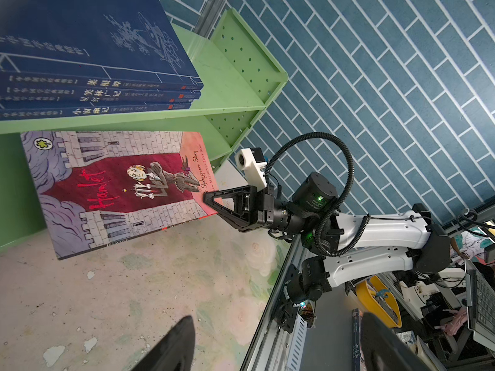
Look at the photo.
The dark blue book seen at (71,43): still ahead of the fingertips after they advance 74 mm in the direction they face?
Yes.
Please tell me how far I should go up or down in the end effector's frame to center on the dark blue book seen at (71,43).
114 mm up.
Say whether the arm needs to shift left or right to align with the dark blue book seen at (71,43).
left
